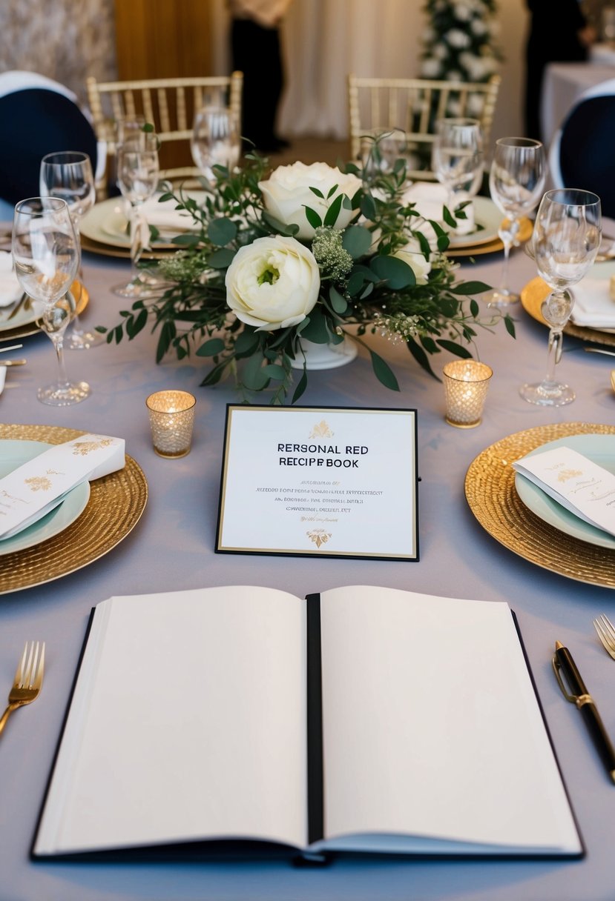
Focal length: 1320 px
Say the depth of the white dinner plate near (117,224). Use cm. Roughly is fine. 205 centimeters.
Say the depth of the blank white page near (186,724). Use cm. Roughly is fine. 106 centimeters.
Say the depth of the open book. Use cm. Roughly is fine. 107 centimeters.
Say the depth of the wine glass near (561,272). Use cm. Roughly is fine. 150 centimeters.
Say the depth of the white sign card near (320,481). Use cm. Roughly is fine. 131 centimeters.
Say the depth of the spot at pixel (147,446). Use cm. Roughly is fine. 144 centimeters.
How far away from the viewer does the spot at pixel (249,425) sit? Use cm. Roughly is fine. 133 centimeters.
